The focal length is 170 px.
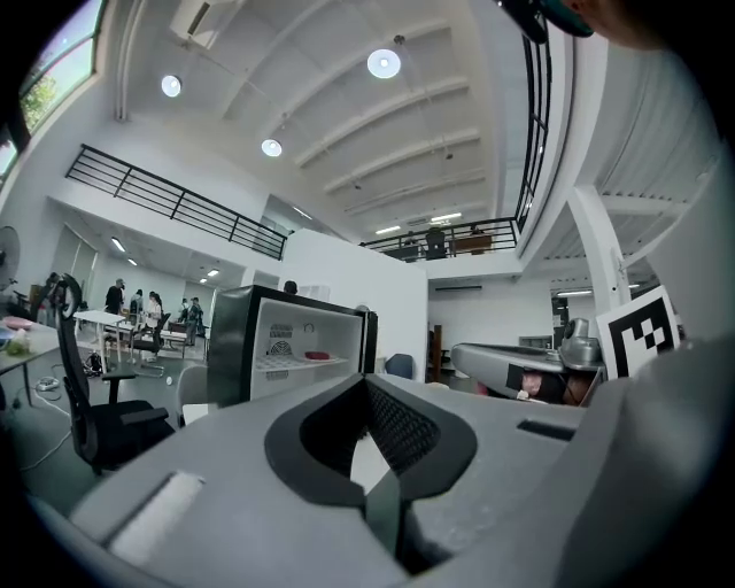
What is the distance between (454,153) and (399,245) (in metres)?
3.158

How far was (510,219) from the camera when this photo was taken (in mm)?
3185

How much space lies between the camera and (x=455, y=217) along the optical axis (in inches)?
224.95

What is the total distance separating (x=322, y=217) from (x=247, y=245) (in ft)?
9.191

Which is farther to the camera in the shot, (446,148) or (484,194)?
(484,194)

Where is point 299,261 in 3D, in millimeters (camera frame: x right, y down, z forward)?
(-1675, -748, 4062)

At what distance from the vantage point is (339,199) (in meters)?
6.238

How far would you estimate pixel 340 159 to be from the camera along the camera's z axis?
4.546 metres

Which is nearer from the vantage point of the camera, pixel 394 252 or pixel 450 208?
pixel 394 252

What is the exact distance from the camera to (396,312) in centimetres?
257.1

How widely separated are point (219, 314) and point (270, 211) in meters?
5.501

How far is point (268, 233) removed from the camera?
442.0cm

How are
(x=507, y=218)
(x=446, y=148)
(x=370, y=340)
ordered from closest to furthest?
(x=370, y=340) < (x=507, y=218) < (x=446, y=148)

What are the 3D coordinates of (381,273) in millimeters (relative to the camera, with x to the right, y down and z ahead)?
(240, -296, 2859)

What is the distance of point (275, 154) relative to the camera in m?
3.341

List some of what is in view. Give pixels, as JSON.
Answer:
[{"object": "fridge", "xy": [301, 349]}]

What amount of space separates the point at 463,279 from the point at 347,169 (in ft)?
15.837

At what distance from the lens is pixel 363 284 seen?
2.994m
